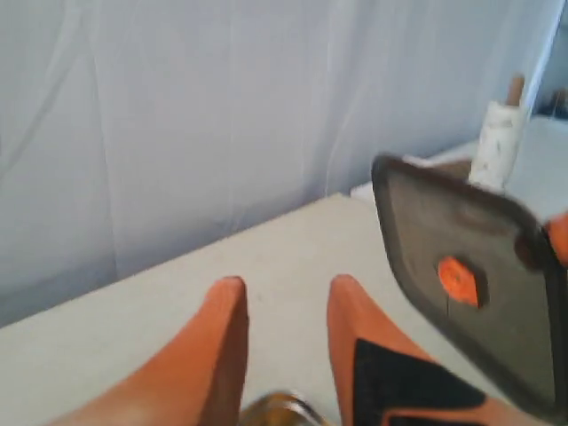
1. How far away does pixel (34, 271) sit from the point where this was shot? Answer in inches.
26.4 in.
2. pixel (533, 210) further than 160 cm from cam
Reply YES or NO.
NO
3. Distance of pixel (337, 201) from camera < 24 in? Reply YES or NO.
NO
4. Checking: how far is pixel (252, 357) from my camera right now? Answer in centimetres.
About 61.4 cm from the camera.
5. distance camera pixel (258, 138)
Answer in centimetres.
It's about 86.6 cm away.
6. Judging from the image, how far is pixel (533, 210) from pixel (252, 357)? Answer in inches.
I get 36.6 in.
